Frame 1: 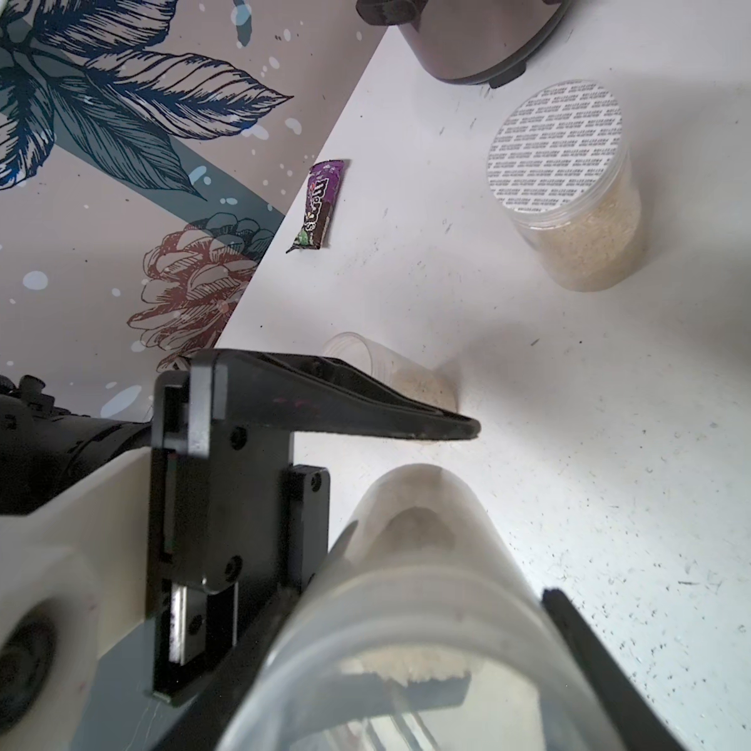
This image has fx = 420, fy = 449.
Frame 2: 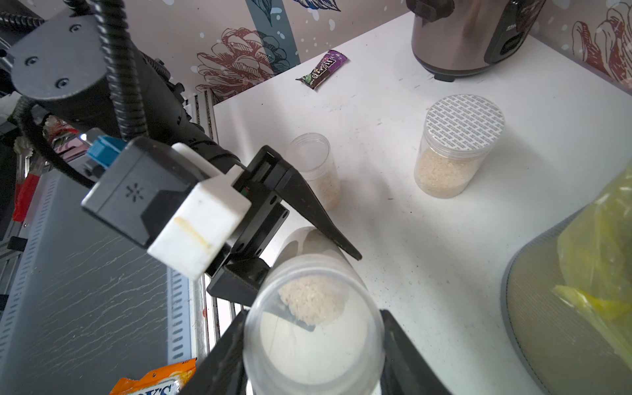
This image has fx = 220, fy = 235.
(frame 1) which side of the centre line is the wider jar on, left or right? right
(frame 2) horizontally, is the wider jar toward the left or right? right
